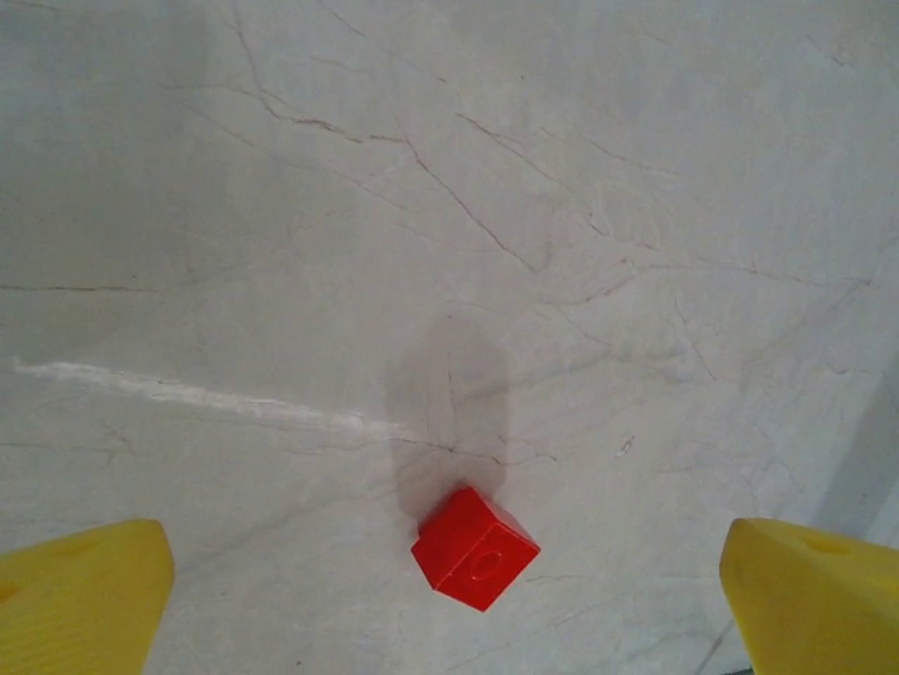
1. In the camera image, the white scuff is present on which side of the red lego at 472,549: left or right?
Left.
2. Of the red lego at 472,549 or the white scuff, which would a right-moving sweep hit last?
The red lego.
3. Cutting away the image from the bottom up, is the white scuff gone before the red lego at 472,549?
No.
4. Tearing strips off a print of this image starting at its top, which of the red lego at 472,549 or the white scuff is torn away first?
The white scuff.
